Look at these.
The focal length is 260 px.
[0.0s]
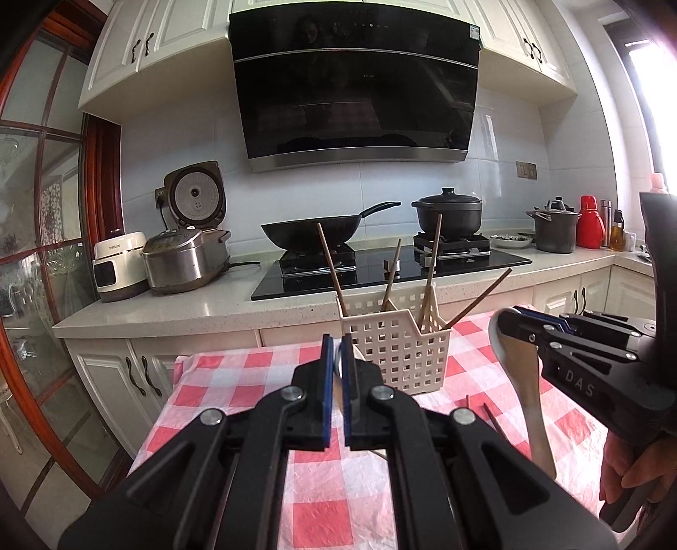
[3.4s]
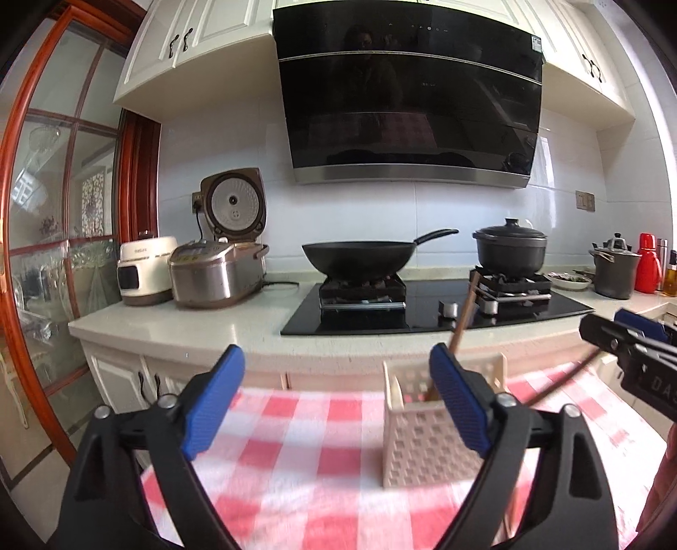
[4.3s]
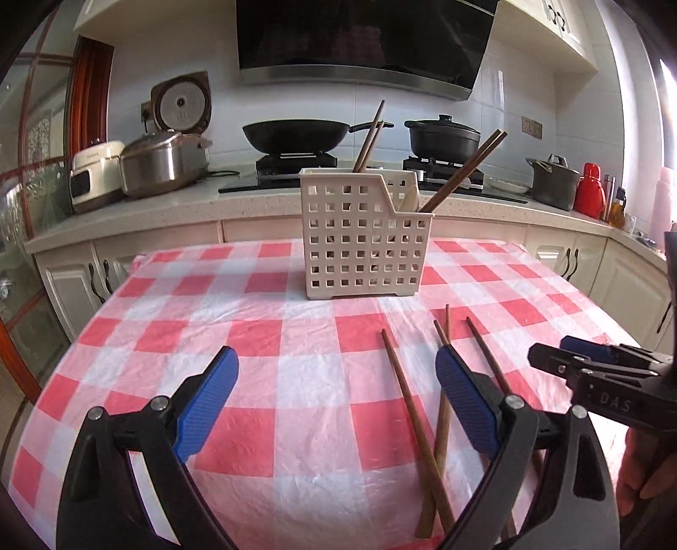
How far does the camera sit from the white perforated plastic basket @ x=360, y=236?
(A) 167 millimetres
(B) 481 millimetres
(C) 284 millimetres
(C)
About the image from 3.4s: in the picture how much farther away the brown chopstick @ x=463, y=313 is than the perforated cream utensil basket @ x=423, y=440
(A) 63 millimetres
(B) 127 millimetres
(A)
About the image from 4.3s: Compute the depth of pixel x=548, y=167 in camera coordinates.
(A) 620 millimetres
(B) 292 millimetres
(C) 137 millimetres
(A)
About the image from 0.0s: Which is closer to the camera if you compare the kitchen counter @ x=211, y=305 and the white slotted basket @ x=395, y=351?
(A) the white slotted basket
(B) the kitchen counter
(A)
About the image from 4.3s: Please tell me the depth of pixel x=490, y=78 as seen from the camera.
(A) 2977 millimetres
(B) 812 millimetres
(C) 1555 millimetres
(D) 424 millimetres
(B)
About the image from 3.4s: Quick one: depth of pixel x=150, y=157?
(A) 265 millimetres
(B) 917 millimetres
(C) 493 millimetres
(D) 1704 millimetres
(B)
